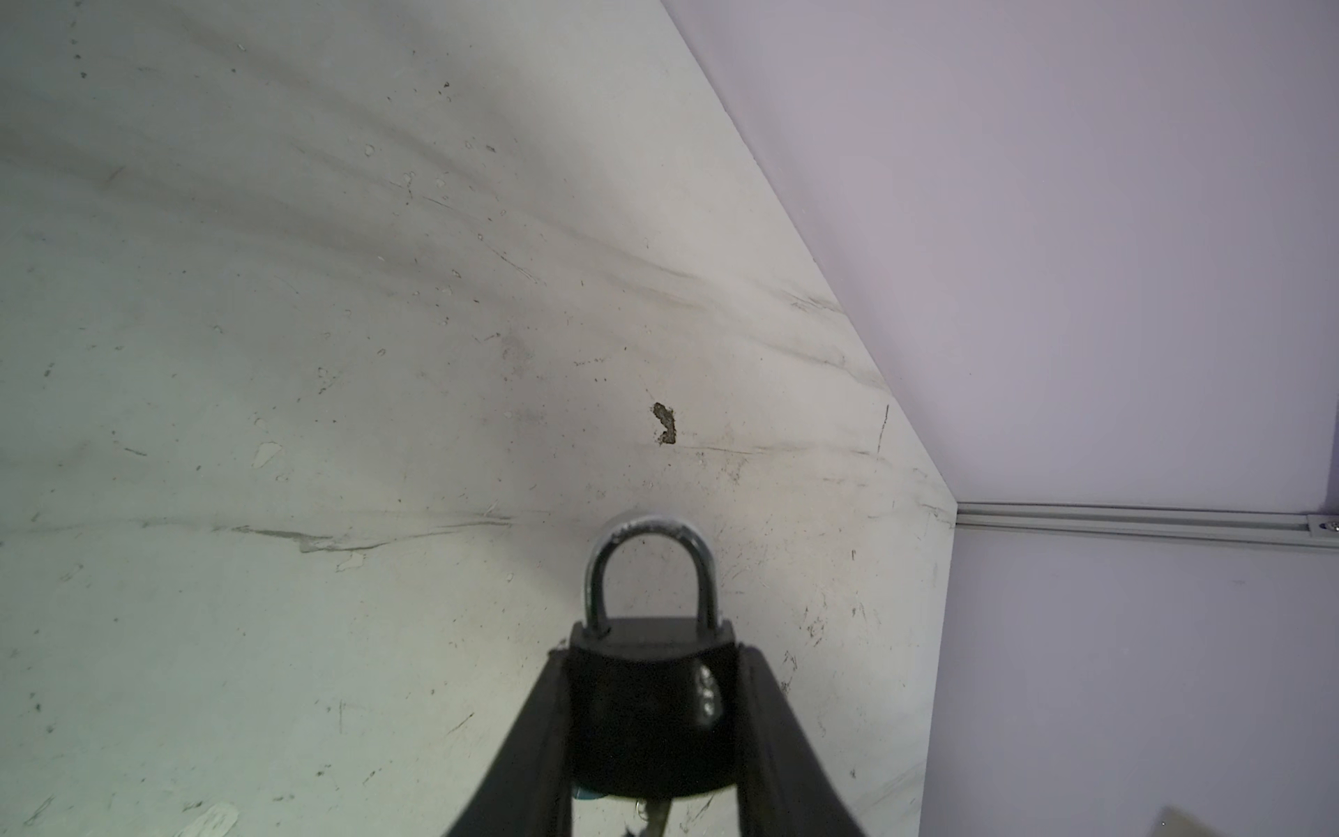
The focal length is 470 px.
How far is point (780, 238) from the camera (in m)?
0.476
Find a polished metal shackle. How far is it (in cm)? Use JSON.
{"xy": [639, 524], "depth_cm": 8.9}
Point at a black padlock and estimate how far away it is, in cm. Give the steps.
Location: (648, 667)
Opposite edges: (570, 656), (737, 656)
Size in the image = 737 - 570 = 167 px
Physical size ~ 3.0 cm
Depth = focal length * physical size / size in the image = 470 * 3.0 / 167 = 8.4 cm
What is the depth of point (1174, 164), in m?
0.353
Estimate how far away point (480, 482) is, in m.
0.254
